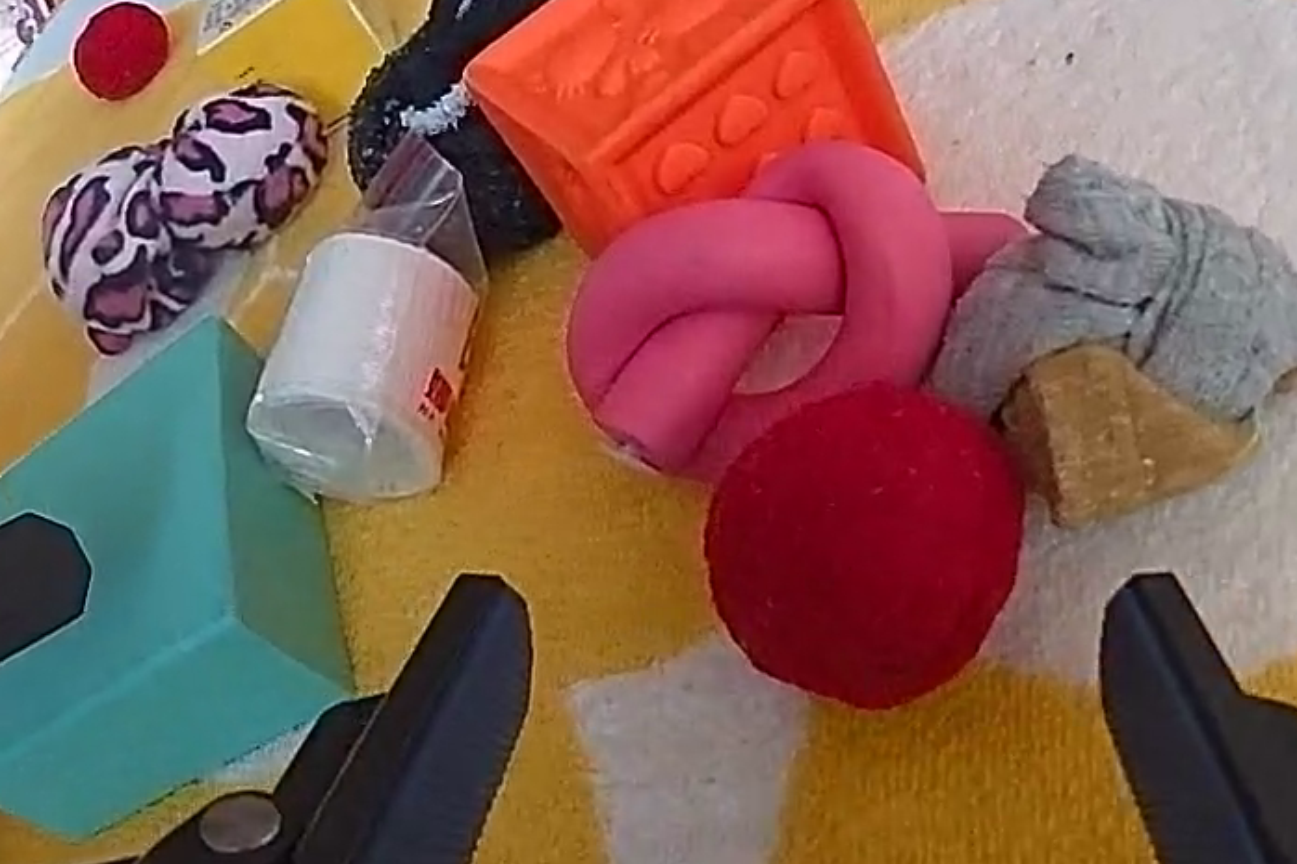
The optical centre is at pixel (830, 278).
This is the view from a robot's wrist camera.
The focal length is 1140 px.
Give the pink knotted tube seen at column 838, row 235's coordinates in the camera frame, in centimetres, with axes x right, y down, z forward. 0.4, -0.9, 16.4
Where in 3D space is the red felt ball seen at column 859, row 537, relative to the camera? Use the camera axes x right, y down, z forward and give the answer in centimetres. 0.6, 2.8, 13.2
